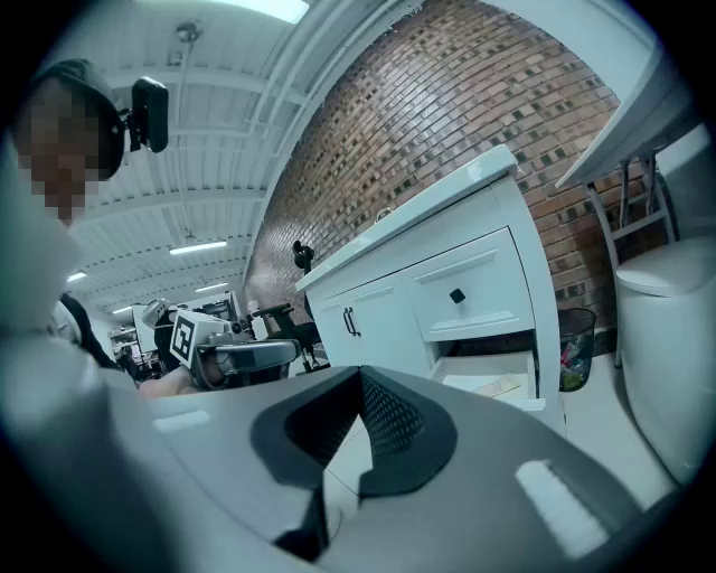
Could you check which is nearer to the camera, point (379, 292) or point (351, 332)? Point (379, 292)
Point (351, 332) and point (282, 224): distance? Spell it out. Two thousand thirty-eight millimetres
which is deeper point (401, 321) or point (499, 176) Point (401, 321)
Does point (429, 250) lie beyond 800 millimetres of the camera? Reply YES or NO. NO
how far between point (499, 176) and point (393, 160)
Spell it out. Eight hundred fifteen millimetres
